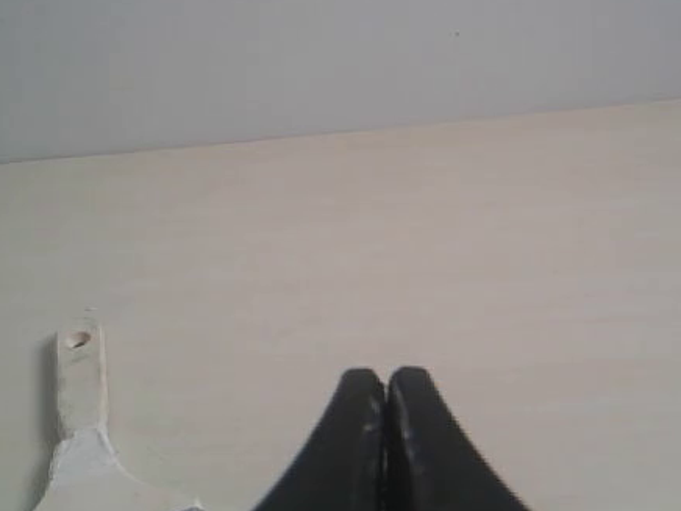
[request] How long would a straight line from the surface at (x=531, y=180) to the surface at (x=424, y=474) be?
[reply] 20.4 in
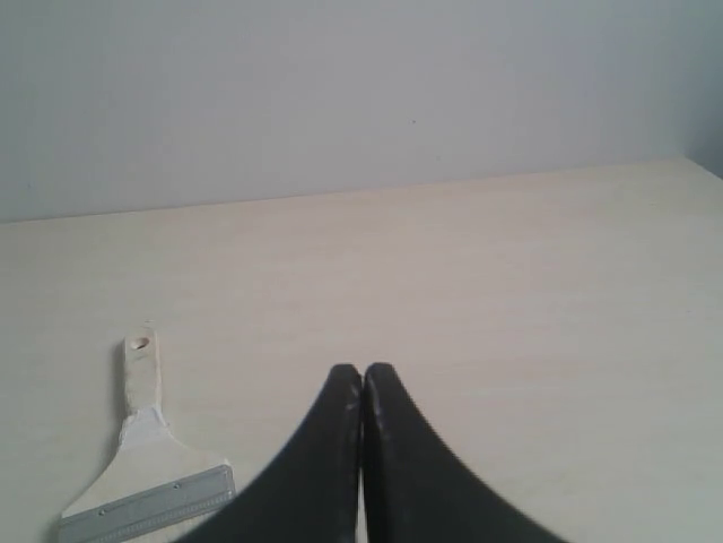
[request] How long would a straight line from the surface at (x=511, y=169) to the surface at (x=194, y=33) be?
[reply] 15.7 in
